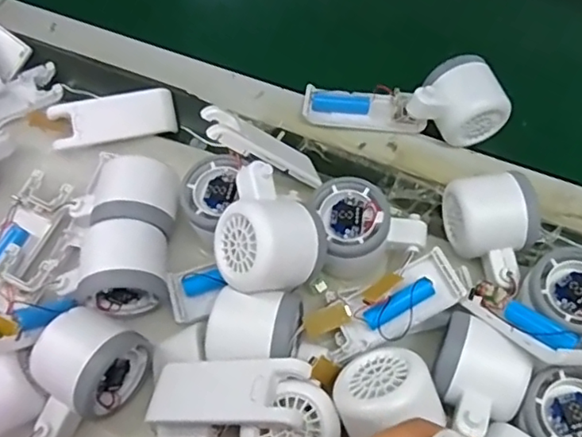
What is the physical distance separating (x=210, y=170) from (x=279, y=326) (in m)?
0.129

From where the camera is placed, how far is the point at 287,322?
0.362 m

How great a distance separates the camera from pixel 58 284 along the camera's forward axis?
425 millimetres

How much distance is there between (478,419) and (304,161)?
22.9 cm

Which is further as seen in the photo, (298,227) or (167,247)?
(167,247)

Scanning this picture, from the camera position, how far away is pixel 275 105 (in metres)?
0.516

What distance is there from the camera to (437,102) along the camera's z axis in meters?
0.449

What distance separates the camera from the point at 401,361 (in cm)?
34.3

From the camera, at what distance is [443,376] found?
353 mm

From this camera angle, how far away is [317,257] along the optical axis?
0.377 m

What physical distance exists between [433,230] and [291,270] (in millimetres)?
139

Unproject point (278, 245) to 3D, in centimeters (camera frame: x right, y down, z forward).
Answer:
(-0.8, 1.7, 35.8)

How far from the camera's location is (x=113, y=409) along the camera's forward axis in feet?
1.283

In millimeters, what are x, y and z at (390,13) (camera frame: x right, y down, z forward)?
(140, -289, 810)

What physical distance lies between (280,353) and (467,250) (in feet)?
0.516

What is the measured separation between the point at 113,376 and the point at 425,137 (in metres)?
0.304

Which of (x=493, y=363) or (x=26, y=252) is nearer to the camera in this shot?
(x=493, y=363)

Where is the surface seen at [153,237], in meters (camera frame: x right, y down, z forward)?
(-0.098, 0.014, 0.423)

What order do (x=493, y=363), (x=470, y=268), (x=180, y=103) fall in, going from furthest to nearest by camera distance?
1. (x=180, y=103)
2. (x=470, y=268)
3. (x=493, y=363)

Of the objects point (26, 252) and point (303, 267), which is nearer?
point (303, 267)

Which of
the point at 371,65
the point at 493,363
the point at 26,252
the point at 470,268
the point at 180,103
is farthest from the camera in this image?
the point at 371,65

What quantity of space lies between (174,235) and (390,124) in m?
0.204

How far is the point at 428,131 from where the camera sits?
485 mm
